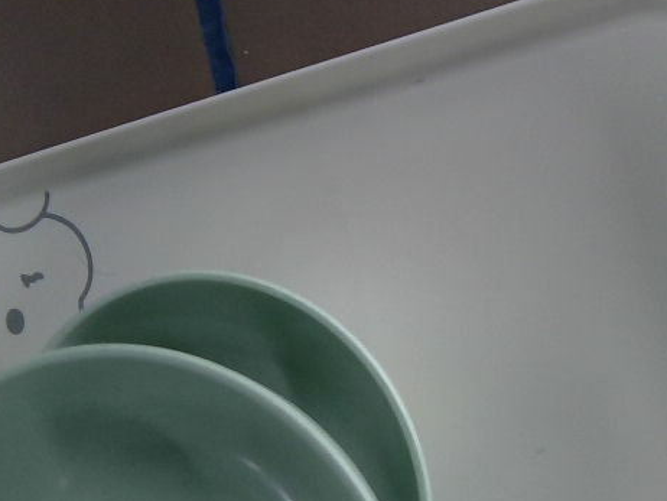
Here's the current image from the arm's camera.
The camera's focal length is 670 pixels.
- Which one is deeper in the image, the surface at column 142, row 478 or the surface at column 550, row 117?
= surface at column 550, row 117
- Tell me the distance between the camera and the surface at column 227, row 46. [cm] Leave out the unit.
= 26
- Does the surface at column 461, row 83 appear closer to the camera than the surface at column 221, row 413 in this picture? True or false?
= False.
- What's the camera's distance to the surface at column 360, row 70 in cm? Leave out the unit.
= 24
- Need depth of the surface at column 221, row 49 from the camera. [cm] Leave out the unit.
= 26
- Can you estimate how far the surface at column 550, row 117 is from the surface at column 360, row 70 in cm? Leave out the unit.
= 7
